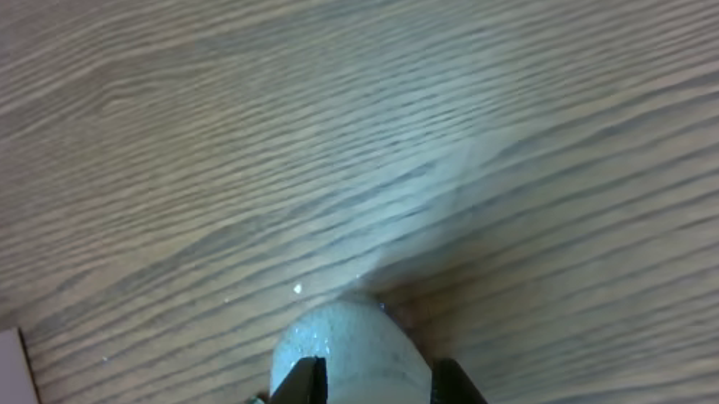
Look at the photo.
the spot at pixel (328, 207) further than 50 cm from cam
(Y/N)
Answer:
N
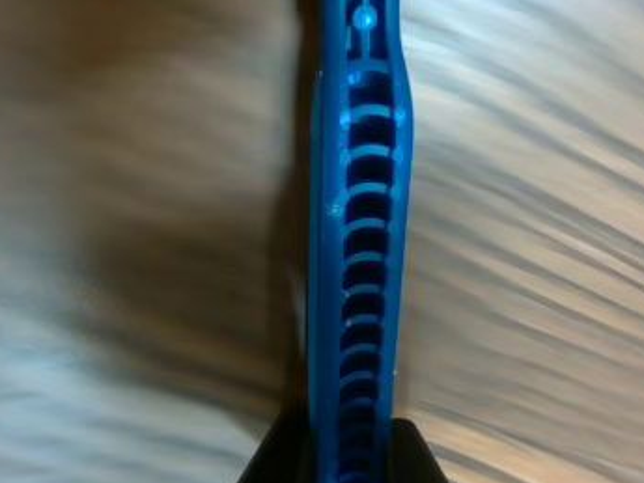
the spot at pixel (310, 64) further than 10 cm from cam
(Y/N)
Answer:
N
